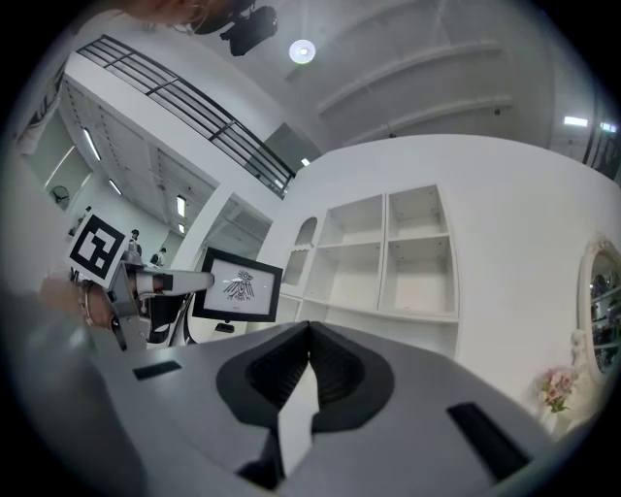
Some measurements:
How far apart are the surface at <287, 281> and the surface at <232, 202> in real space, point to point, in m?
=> My estimate is 2.112 meters.
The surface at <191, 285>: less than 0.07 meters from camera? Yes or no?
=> no
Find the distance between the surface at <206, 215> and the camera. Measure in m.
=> Maybe 1.592 meters.
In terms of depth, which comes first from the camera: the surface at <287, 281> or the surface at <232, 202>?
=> Should be the surface at <287, 281>.
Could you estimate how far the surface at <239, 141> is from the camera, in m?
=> That's 2.230 meters.
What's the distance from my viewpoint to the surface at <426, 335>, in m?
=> The surface at <426, 335> sits about 0.504 meters away.
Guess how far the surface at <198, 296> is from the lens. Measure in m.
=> Roughly 0.179 meters.
